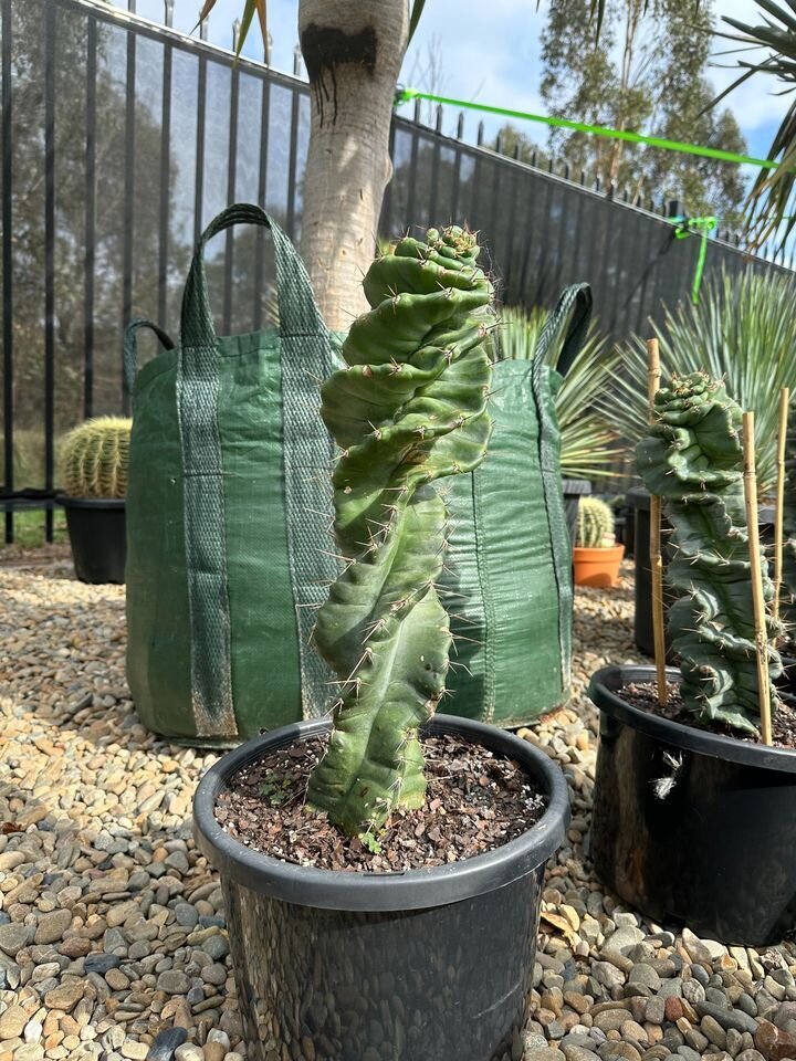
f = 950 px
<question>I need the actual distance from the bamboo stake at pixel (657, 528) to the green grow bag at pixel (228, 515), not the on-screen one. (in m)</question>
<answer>Measured point to point, the bamboo stake at pixel (657, 528) and the green grow bag at pixel (228, 515) are 0.488 m apart.</answer>
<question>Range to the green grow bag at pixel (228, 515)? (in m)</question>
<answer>The distance from the camera to the green grow bag at pixel (228, 515) is 1.116 m.</answer>
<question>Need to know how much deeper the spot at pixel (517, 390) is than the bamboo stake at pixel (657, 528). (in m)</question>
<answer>The spot at pixel (517, 390) sits deeper in the scene than the bamboo stake at pixel (657, 528), by 0.199 m.</answer>
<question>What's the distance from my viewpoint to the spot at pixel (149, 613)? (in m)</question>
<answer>The camera is separated from the spot at pixel (149, 613) by 1.156 m.</answer>
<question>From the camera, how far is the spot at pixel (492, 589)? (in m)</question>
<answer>Seen from the camera, the spot at pixel (492, 589) lies at a depth of 1.171 m.</answer>
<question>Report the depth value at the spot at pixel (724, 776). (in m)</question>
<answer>The depth at the spot at pixel (724, 776) is 0.903 m.</answer>
